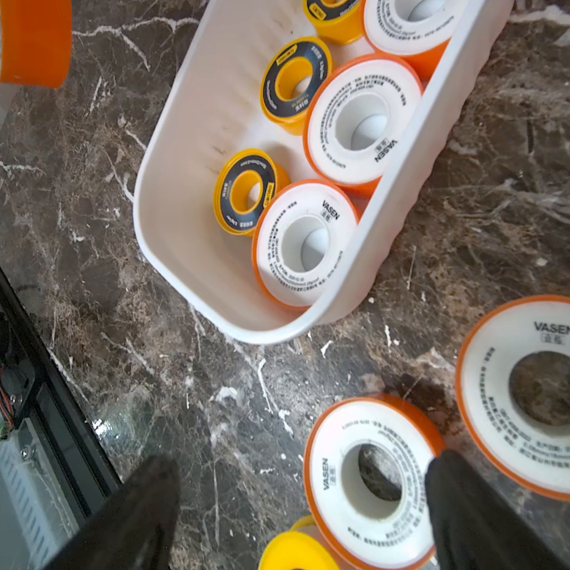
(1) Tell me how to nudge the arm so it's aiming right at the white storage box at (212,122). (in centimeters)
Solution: 6.4 to the left, then 5.0 up
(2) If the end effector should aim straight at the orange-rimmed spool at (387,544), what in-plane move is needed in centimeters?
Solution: 3.8 to the right, then 9.8 down
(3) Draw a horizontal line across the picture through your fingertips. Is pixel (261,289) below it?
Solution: no
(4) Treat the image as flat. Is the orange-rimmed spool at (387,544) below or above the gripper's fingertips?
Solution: below
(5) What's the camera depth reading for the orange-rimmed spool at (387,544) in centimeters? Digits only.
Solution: 17.1
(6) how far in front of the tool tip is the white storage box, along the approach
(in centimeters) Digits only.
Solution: 20.9
